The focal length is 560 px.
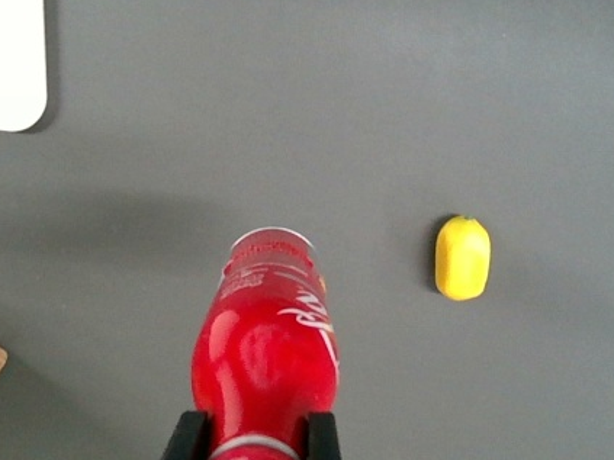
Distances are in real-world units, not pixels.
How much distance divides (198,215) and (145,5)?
18.6 centimetres

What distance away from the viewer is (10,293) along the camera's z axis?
1.792ft

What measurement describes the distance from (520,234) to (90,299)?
0.43m

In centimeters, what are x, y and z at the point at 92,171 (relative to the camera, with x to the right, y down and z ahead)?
(-19.7, -5.3, 50.7)

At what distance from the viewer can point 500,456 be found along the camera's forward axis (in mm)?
647

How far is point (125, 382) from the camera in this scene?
1.930 ft

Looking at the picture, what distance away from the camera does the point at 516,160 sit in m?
0.52

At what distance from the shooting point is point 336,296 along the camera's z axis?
1.849ft

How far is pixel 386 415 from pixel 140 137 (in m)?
0.39

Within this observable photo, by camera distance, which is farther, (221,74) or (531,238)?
(531,238)

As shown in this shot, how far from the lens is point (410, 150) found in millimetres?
516

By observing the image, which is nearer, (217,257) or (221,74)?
(221,74)

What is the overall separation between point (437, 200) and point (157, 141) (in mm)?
264

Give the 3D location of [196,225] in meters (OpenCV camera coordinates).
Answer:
(-0.105, -0.004, 0.530)

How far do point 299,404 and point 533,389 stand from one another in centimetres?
54.5

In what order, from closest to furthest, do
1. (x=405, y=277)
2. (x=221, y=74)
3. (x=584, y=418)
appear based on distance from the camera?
1. (x=221, y=74)
2. (x=405, y=277)
3. (x=584, y=418)

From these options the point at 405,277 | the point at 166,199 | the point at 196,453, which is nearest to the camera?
the point at 196,453

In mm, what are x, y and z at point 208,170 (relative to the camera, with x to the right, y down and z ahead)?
(-91, -54, 513)

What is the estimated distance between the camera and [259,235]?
0.27m

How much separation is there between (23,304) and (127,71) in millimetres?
259

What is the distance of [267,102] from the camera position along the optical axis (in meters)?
0.49

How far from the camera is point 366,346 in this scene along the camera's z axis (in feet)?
1.92

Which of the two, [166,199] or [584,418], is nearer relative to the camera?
[166,199]
